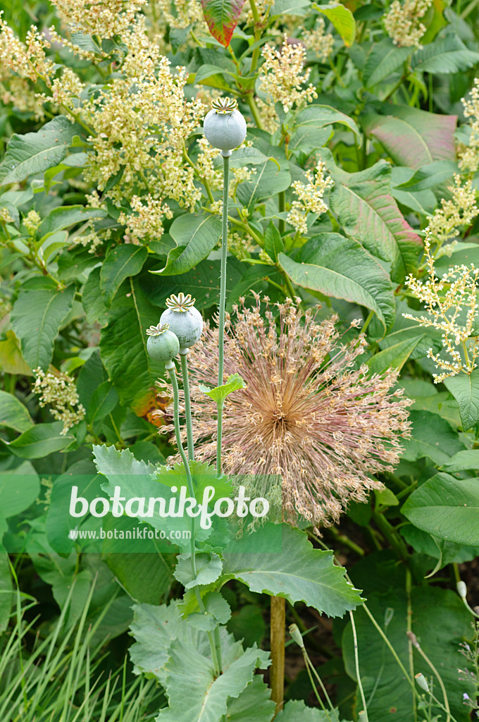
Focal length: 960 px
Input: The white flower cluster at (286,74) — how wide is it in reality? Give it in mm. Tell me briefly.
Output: About 60 millimeters, judging by the image.
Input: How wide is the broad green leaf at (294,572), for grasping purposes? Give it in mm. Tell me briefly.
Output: roughly 64 millimeters
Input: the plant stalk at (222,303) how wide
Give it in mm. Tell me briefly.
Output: About 5 millimeters, judging by the image.
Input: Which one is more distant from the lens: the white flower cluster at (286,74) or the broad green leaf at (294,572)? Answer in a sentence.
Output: The white flower cluster sits farther back.
